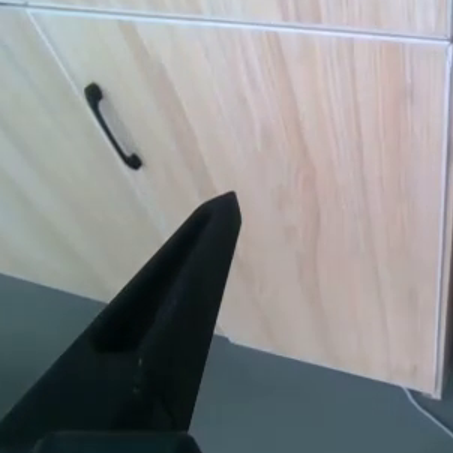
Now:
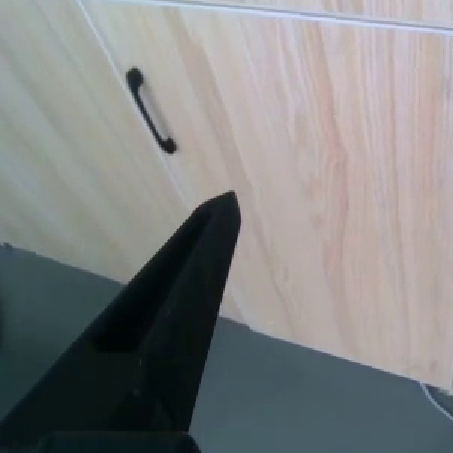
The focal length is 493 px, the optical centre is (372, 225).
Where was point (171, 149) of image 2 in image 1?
[136, 164]
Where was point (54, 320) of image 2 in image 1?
[27, 342]
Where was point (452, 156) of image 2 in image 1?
[419, 163]
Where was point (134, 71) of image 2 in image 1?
[93, 87]
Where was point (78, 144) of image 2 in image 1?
[41, 162]
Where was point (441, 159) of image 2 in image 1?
[409, 166]
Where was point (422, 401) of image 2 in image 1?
[405, 406]
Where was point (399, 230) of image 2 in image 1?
[372, 238]
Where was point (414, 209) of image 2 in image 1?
[386, 216]
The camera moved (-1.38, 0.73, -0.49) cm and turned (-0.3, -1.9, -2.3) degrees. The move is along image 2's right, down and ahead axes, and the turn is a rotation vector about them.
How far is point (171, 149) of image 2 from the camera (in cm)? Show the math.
In image 1: (136, 164)
Lens distortion: small
Without the rotation = (136, 164) rotated by (0.3, 1.9, 2.3) degrees = (158, 153)
Shift in x = 158 - 171 = -13 px
Pixels from centre = 158 - 372 = -214 px
Depth = (focal length · move right - pixels from centre · move ahead) / shift = (493 · (-1.38) - (-214) · (-0.49)) / (-13) = (-680.34 - 104.86) / (-13) = -785.2 / (-13) = 60.4 cm
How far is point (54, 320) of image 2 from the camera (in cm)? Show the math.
In image 1: (27, 342)
Lens distortion: too large to triangulate
Estimated depth ≈ 106.7 cm
